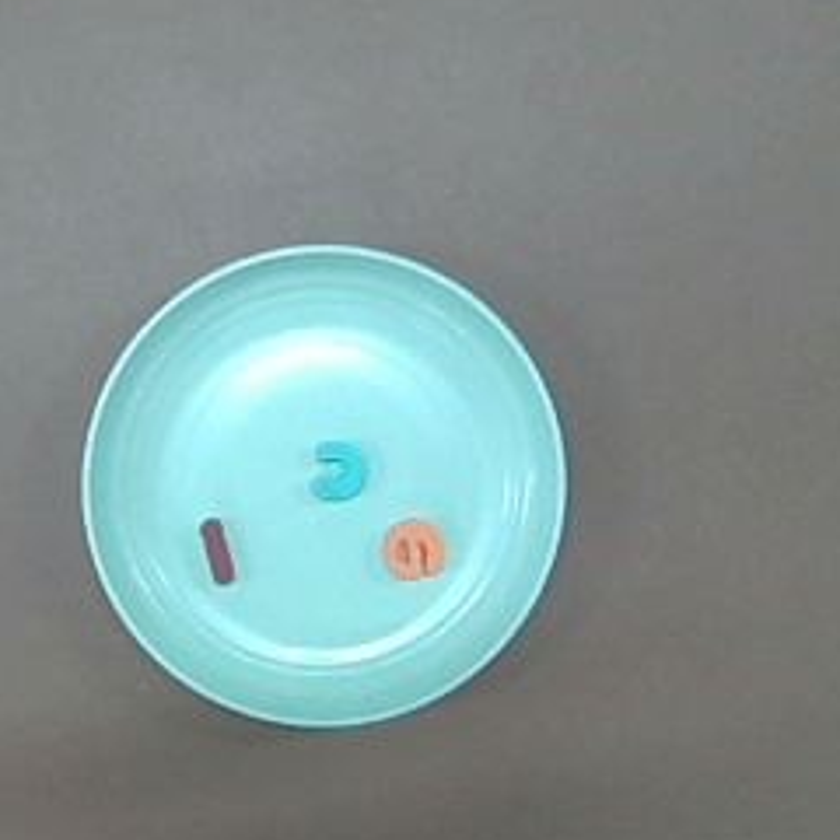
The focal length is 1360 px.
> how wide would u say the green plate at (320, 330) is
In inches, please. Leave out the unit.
7.8
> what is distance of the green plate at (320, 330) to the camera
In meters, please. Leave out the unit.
0.565
